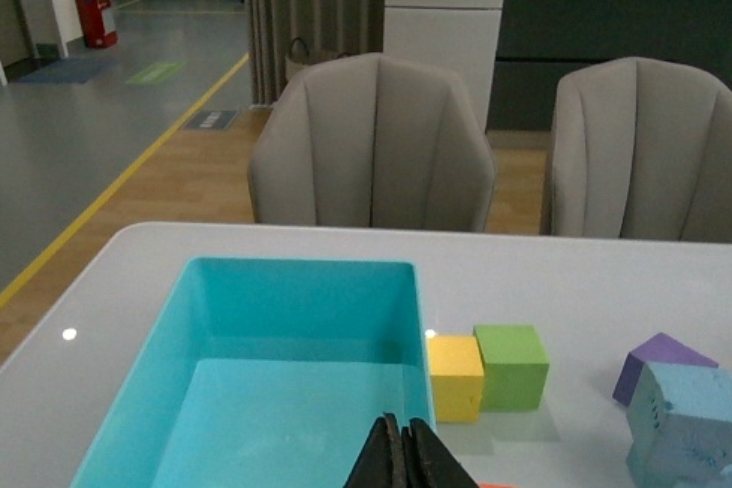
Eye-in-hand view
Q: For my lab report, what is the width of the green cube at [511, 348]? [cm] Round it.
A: Close to 6 centimeters.
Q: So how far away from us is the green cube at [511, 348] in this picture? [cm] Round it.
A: It's about 55 centimeters away.
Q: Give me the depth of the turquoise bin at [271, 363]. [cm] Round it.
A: Somewhere near 63 centimeters.
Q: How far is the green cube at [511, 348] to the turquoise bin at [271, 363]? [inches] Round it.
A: 10 inches
